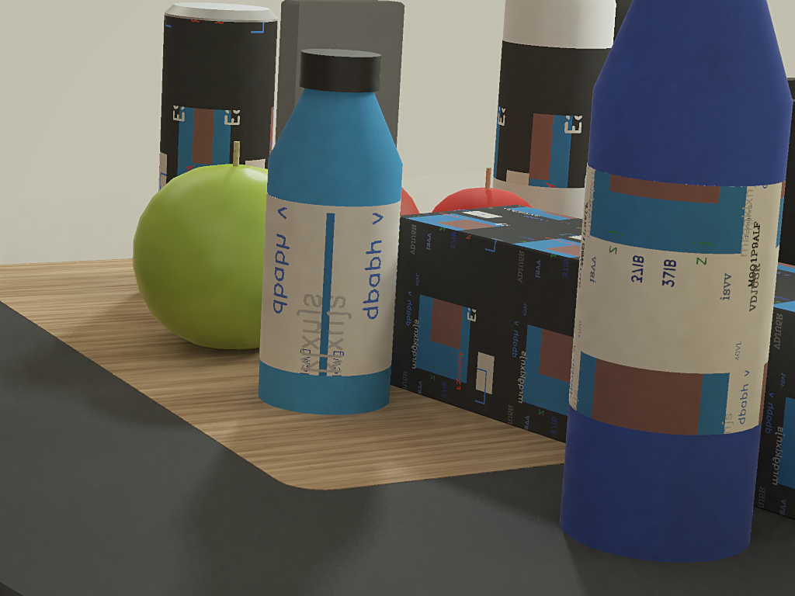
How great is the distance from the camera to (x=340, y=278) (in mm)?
725

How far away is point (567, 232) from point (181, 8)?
0.818 ft

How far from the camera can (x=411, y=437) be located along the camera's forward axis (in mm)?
712

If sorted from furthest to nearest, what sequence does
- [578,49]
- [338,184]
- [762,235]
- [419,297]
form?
[578,49], [419,297], [338,184], [762,235]

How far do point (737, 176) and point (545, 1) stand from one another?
1.587 feet

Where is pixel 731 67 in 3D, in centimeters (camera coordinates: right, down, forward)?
(9.6, -6.6, 56.9)

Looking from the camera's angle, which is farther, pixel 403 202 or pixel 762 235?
pixel 403 202

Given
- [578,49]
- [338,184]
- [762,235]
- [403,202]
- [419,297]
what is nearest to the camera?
[762,235]

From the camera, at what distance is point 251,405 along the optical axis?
742 mm

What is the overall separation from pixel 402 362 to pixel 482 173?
6.181 m

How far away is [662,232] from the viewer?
1.888 feet

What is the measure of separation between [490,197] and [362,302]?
213mm

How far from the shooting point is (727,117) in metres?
0.568

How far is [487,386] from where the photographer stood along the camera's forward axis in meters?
0.742

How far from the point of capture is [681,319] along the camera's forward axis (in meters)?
0.579

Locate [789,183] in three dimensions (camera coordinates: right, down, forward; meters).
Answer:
(0.155, -0.045, 0.782)

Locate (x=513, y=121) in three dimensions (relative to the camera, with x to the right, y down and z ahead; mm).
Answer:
(62, -95, 1061)

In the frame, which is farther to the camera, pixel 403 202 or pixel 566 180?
pixel 566 180

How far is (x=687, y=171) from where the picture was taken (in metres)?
0.571

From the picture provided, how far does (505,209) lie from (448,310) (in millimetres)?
69

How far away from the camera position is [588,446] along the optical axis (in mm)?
601

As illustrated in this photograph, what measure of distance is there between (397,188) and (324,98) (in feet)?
0.142
